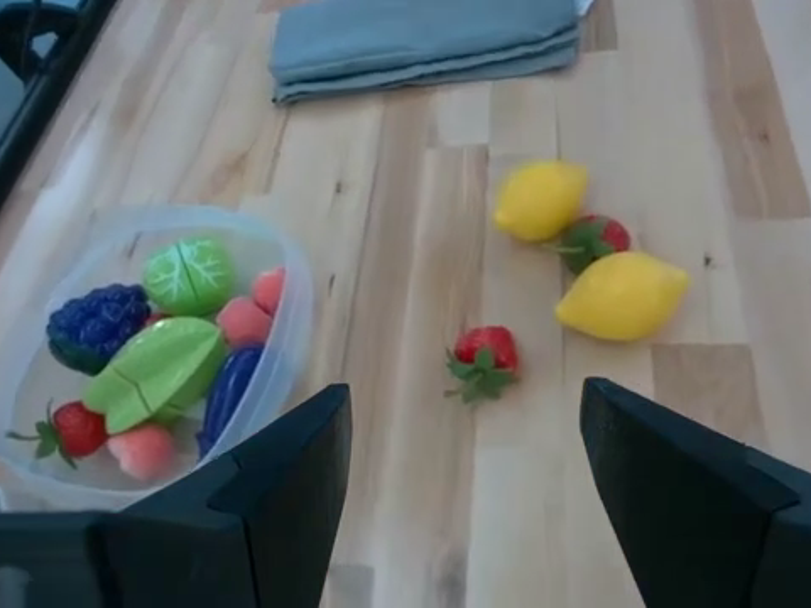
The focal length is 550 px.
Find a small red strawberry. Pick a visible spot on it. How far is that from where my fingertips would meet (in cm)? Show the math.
Where the fingertips would meet: at (463, 405), depth ≈ 11.0 cm
Small red strawberry: at (597, 235), depth ≈ 28.1 cm
Ahead = object depth - fingertip depth = 28.1 - 11.0 = 17.1 cm
Right of the fingertips ≈ 8.5 cm
Down from the fingertips ≈ -5.7 cm
Straight-line distance = sqrt(ahead^2 + right^2 + down^2) = sqrt(17.1^2 + 8.5^2 + (-5.7)^2) = 19.9 cm
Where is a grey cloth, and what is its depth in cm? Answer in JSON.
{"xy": [357, 44], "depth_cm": 42.1}
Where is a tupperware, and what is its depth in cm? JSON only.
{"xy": [32, 385], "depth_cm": 30.8}
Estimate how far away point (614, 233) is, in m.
0.28
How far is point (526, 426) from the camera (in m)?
0.27
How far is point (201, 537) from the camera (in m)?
0.05
